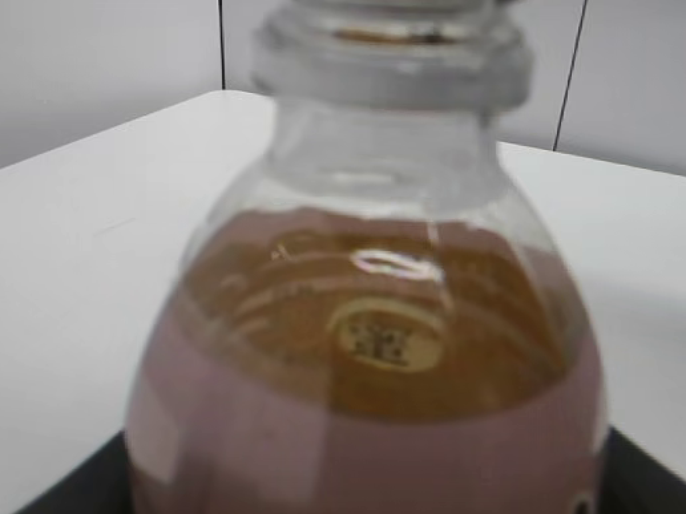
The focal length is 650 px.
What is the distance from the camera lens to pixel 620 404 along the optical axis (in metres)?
0.281

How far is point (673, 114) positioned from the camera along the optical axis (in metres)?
0.517

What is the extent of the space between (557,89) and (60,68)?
1.392 ft

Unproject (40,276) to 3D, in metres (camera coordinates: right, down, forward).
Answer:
(-0.166, 0.011, 0.363)

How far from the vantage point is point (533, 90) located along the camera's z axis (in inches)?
22.13

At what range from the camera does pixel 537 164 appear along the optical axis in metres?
0.536

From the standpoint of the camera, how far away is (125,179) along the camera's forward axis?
1.576 ft

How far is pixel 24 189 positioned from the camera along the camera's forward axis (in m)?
0.455

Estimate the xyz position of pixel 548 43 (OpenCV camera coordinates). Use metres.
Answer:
(0.172, -0.179, 0.542)

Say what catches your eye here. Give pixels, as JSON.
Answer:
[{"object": "bottle", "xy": [370, 420]}]

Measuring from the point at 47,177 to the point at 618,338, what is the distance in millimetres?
393

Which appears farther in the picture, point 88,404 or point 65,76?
point 65,76

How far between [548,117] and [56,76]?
1.392 feet

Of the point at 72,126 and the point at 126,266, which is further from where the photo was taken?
the point at 72,126

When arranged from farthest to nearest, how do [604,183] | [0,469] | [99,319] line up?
[604,183] → [99,319] → [0,469]

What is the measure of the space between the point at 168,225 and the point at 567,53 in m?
0.351

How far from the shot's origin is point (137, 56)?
2.053 ft

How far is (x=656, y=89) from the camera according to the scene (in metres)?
0.515
